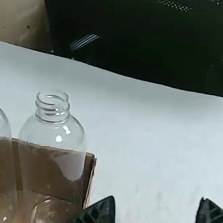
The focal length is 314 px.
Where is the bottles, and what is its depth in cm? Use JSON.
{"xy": [50, 161], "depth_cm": 19.6}
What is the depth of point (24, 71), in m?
0.419
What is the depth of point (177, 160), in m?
0.330
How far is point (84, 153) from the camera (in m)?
0.210
